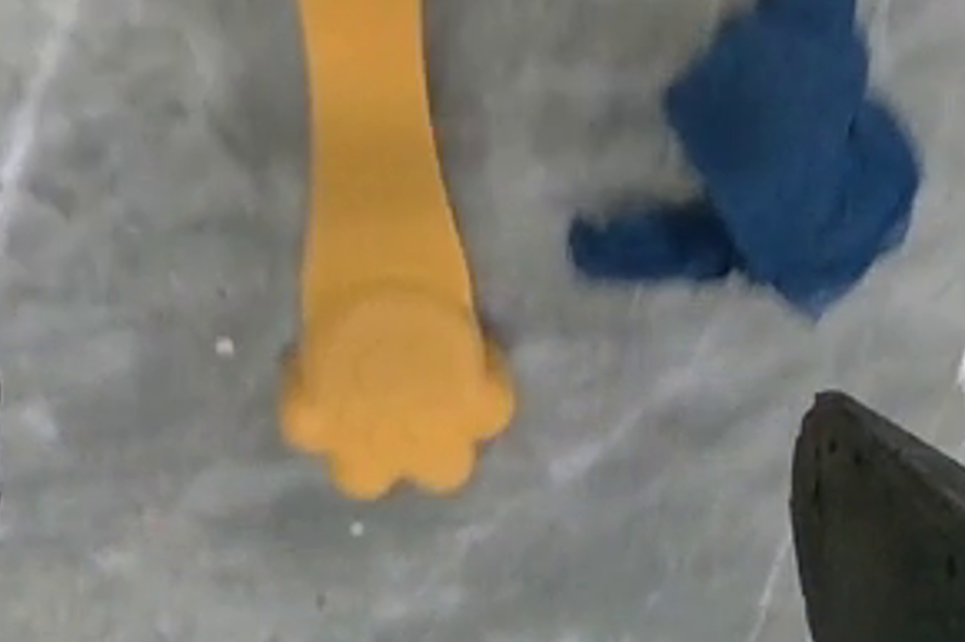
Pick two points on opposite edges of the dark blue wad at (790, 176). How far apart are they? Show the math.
Actual size ≈ 4.6 cm
Endpoints: (677, 81), (883, 254)
Size in the image = √((883 − 677)² + (254 − 81)²) = 269 px
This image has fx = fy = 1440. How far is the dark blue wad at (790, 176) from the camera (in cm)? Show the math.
Depth = focal length × actual size / size in the image = 1440 × 4.6 / 269 = 24.6 cm
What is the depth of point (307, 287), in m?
0.236
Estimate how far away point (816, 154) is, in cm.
24.1
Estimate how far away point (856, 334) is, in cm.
27.7
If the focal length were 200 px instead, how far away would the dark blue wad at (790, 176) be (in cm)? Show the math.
Depth = focal length × actual size / size in the image = 200 × 4.6 / 269 = 3.4 cm
